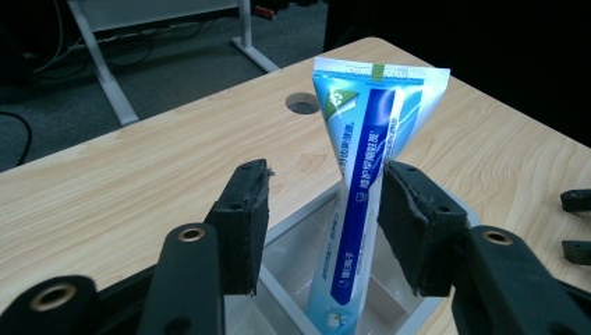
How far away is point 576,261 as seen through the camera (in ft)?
0.890

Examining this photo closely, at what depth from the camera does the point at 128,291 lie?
0.061 m

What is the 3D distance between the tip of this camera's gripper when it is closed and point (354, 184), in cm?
1.3

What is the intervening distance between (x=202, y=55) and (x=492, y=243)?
179.2cm

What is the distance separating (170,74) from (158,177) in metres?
1.376

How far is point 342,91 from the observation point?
0.440 ft

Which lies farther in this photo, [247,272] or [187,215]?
[187,215]

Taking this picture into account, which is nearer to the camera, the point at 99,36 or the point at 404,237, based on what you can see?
the point at 404,237

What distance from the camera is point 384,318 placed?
0.730 feet

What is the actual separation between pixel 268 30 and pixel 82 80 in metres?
1.092

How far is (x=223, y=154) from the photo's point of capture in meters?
0.337

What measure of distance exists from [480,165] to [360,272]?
0.288 meters

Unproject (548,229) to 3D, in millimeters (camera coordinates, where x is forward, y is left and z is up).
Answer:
(303, -255, -62)

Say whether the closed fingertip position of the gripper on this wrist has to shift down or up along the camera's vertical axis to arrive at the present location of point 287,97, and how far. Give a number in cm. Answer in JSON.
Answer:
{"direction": "up", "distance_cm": 10.5}

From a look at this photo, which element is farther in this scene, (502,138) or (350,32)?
(350,32)

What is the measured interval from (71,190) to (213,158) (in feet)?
0.453

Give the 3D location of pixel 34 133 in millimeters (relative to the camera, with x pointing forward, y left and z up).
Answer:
(1176, 1025, 136)

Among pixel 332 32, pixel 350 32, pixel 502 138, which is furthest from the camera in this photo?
pixel 332 32

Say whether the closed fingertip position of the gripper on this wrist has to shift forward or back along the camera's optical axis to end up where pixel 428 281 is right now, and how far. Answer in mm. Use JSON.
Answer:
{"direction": "back", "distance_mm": 38}

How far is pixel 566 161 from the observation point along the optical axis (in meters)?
0.372

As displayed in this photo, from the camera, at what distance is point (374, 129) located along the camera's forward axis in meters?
0.127

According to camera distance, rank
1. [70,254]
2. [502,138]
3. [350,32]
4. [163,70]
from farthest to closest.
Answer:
1. [163,70]
2. [350,32]
3. [502,138]
4. [70,254]

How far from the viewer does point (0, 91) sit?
52.12 inches

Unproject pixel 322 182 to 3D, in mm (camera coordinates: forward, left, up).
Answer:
(322, -28, -15)

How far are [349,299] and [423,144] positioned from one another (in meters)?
0.278

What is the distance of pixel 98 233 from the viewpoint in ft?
0.869

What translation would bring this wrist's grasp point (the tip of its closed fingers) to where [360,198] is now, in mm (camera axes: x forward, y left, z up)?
(9, -17, -5)
